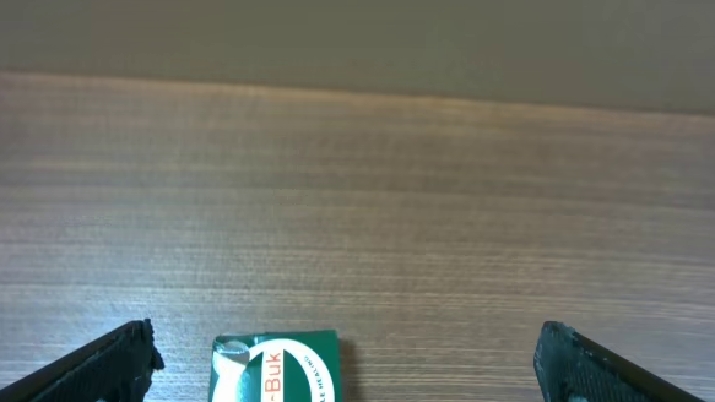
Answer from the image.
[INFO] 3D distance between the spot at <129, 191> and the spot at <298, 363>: 17.8 centimeters
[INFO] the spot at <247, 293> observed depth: 23.7 centimeters
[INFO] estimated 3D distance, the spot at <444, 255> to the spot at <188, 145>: 20.5 centimeters
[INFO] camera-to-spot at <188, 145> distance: 30.0 centimeters
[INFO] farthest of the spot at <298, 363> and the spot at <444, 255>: the spot at <444, 255>
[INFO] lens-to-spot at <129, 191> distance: 27.4 centimeters
